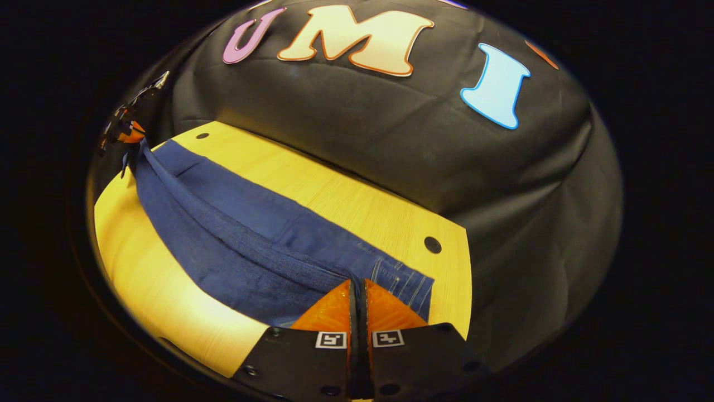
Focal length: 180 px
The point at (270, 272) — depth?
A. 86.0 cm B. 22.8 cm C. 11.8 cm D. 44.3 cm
B
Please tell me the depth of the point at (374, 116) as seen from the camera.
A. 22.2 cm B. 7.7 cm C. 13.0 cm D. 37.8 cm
D
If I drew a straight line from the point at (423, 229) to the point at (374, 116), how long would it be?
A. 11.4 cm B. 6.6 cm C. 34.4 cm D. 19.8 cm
C
